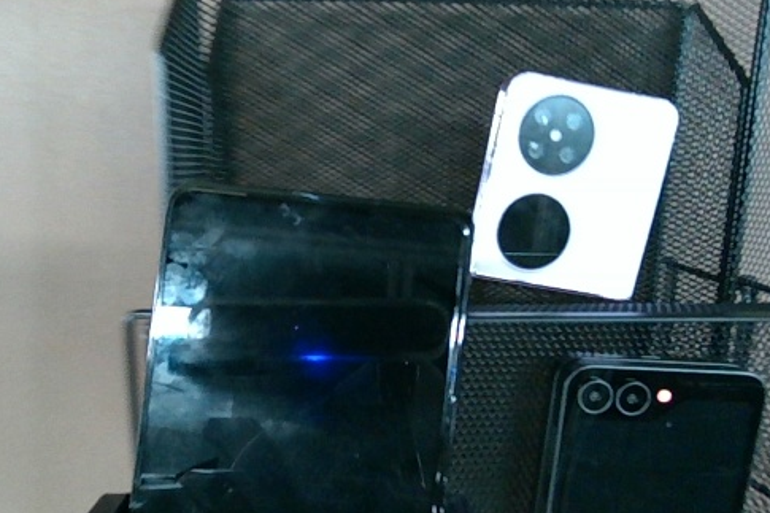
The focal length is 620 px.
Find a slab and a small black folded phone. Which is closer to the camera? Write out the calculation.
Slab: pixel (300, 374), depth ≈ 13.5 cm
Small black folded phone: pixel (650, 469), depth ≈ 21.6 cm
Depths: 13.5 < 21.6
Closer to the camera: slab
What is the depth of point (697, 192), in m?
0.308
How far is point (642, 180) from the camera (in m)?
0.252
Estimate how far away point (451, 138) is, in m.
0.329
